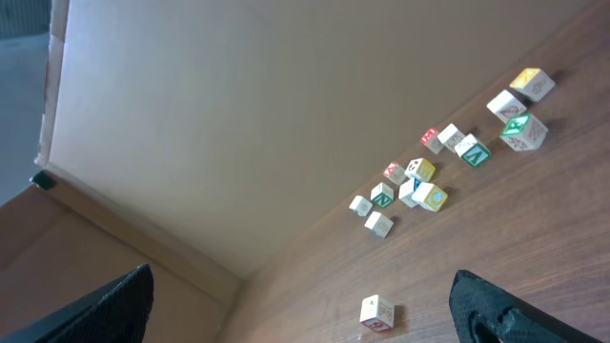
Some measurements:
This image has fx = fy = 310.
- Quick check: is the green-faced cube near (473, 151) less than 6.1 centimeters wide? Reply YES or NO.
- YES
- Given the location of the green-faced cube near (473, 151), what camera-frame translation (left/right, up/down, forward/back) would bring the whitish cube near (505, 106) to it?
- Left 3.9 centimeters, then down 6.0 centimeters, then forward 0.9 centimeters
